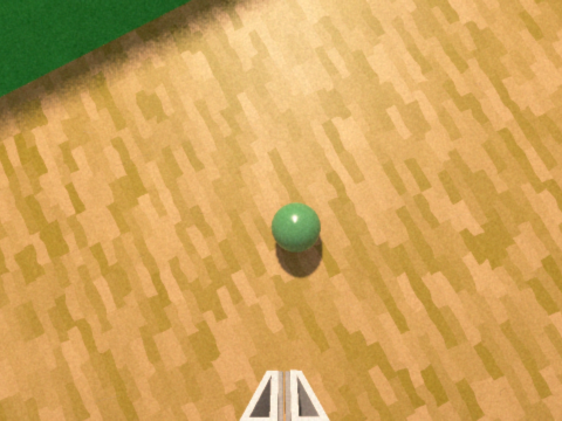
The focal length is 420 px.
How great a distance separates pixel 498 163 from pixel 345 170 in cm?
12.8

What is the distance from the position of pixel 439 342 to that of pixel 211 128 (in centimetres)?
26.4

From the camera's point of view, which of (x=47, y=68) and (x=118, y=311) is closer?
(x=118, y=311)

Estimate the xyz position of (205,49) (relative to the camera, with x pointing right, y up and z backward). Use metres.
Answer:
(-0.070, 0.149, -0.386)

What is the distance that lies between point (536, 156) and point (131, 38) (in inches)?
14.86

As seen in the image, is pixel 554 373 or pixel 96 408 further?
pixel 96 408

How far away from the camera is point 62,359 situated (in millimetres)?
351

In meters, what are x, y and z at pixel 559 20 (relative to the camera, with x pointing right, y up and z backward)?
(0.246, 0.168, -0.364)

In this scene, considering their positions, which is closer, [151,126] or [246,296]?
[246,296]

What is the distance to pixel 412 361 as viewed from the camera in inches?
12.94

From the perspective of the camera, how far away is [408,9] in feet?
1.24

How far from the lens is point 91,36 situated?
740 millimetres

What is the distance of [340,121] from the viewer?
36.5 centimetres

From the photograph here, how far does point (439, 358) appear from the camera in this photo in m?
0.33

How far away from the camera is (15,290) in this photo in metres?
0.36

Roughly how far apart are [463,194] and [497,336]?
0.12m

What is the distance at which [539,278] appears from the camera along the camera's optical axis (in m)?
0.33
